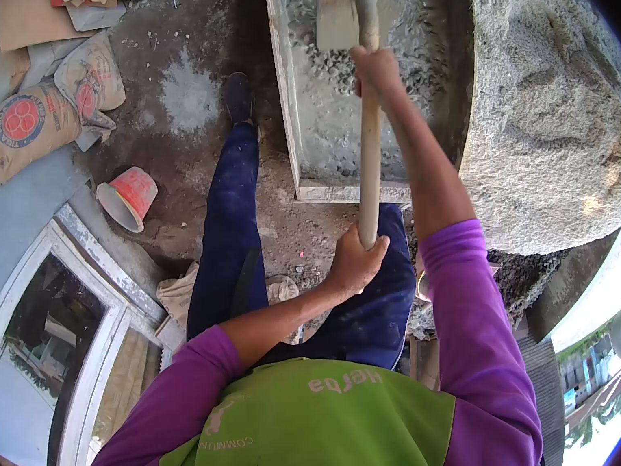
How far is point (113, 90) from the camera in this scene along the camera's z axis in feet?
2.08

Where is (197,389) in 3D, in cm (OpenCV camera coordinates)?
(-13.6, 19.4, 24.1)

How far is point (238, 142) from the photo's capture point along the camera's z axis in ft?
2.27

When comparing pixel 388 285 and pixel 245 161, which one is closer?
pixel 388 285

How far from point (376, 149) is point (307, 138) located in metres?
0.38

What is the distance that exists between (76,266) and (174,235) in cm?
57.2

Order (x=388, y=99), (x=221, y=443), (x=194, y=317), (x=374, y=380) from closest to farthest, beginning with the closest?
(x=221, y=443) → (x=374, y=380) → (x=388, y=99) → (x=194, y=317)

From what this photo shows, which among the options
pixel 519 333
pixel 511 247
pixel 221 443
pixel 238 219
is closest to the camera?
pixel 221 443

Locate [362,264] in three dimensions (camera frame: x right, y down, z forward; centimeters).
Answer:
(8.0, 4.8, 37.7)

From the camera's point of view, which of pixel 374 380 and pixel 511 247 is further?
pixel 511 247

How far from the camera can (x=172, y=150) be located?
2.943 feet

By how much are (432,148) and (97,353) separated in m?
1.51

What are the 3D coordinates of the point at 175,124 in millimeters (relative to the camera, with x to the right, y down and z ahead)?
(-529, -437, 821)

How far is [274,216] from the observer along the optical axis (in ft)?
3.67

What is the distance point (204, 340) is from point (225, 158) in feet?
1.65

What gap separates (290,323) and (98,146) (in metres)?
1.28

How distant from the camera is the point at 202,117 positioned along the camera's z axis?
2.645 feet

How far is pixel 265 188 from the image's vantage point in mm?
1011

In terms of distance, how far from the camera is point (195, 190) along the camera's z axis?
102.7 cm

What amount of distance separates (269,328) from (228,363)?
8.2 cm

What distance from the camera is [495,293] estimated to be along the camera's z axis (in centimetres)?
22.1

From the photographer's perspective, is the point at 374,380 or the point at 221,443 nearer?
the point at 221,443

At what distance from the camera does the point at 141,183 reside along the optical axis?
2.805 ft
